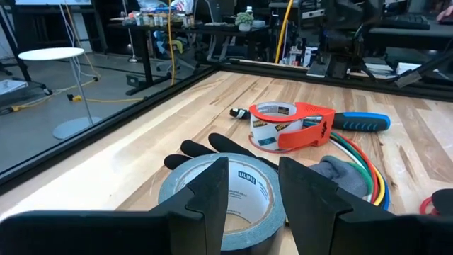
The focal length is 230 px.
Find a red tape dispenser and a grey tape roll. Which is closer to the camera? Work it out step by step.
Red tape dispenser: at (279, 134), depth: about 34.3 cm
Grey tape roll: at (255, 205), depth: about 21.9 cm
Compare the depths: 21.9 < 34.3
Closer: grey tape roll
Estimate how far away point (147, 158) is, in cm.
34.5
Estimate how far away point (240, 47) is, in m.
3.004
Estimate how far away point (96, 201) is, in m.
0.270
